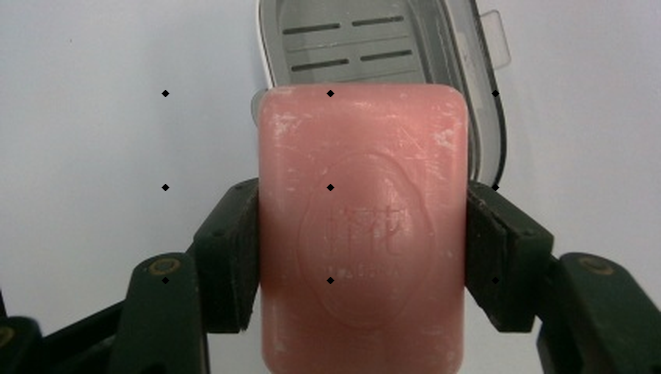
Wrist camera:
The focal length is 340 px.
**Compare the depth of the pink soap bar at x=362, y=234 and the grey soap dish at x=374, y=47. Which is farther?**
the grey soap dish

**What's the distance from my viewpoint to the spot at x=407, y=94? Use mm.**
about 69 millimeters

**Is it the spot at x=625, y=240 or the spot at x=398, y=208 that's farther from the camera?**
the spot at x=625, y=240

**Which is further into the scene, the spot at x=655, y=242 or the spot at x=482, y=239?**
the spot at x=655, y=242

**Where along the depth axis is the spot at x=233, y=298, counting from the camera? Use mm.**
about 64 millimeters

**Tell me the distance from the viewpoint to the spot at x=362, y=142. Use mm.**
about 68 millimeters

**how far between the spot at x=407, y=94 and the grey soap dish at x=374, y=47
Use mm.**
about 124 millimeters

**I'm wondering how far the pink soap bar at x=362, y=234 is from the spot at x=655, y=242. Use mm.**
about 194 millimeters

